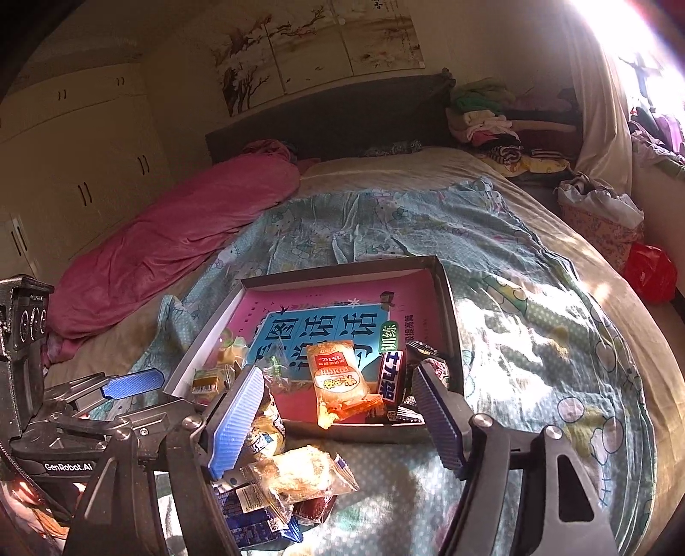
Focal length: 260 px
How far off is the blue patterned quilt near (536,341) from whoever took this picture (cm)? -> Depth: 20.8 cm.
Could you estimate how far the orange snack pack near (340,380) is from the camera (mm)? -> Approximately 198 mm.
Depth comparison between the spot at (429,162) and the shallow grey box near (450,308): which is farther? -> The farther one is the spot at (429,162).
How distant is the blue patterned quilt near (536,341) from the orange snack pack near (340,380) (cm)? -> Roughly 19.9 cm in a straight line.
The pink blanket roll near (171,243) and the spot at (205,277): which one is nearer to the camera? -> Pretty sure it's the spot at (205,277).
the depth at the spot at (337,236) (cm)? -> 52.9 cm.
